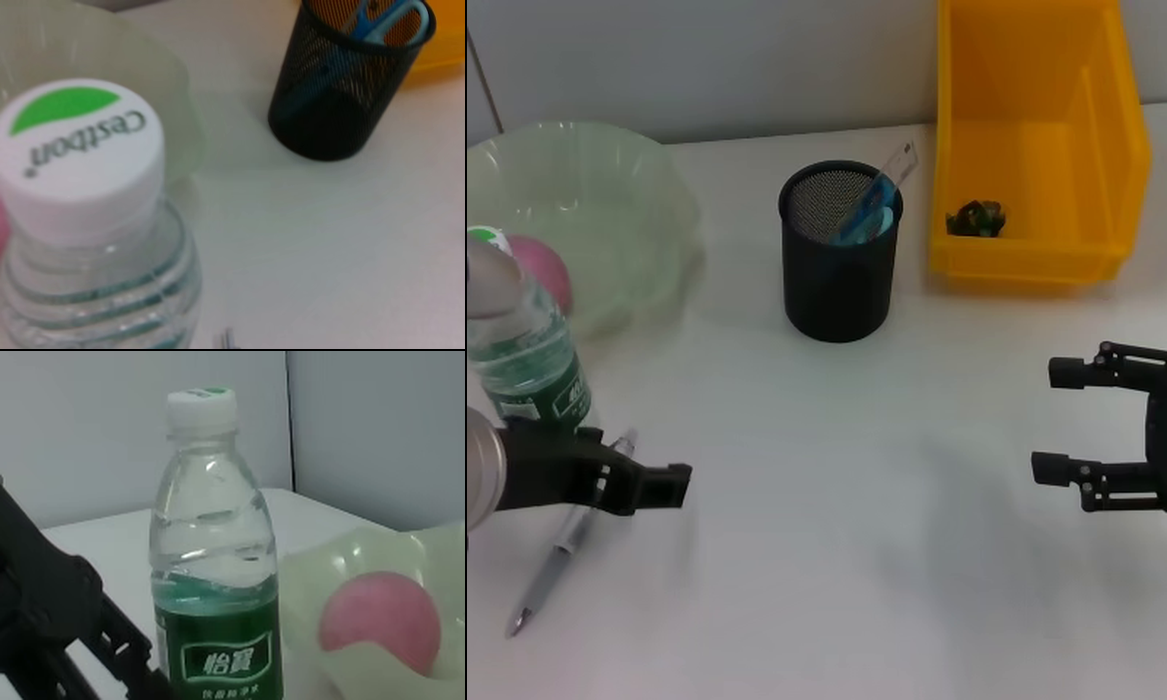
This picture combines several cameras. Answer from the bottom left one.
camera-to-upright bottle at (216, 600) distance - 45.8 cm
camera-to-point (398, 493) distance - 86.8 cm
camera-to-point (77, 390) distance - 91.6 cm
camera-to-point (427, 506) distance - 83.5 cm
